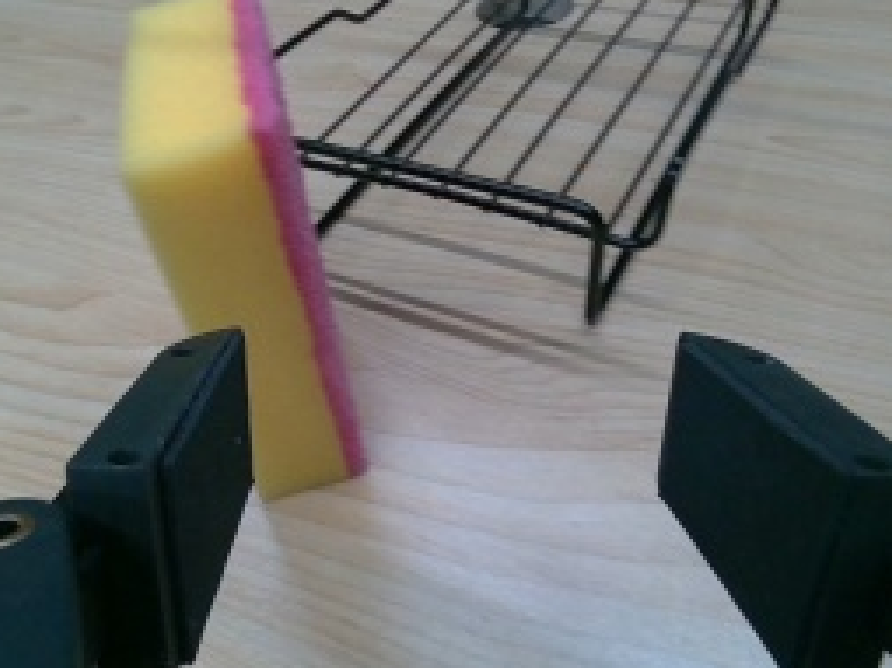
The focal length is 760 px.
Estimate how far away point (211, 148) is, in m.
0.130
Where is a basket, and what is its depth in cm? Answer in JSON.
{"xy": [564, 99], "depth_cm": 32.4}
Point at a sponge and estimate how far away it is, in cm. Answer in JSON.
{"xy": [225, 218], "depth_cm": 13.9}
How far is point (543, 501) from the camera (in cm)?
19.7
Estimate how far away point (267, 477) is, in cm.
20.0
